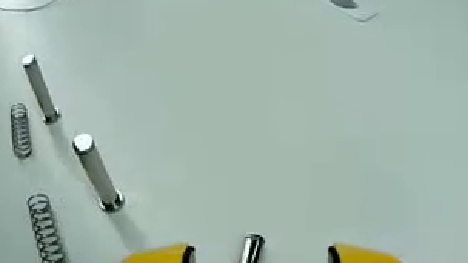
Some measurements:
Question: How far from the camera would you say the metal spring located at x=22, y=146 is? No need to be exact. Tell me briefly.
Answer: The depth is 8 inches.

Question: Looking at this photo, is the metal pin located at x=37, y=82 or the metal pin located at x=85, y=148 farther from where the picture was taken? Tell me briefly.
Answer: The metal pin located at x=37, y=82 lies farther out.

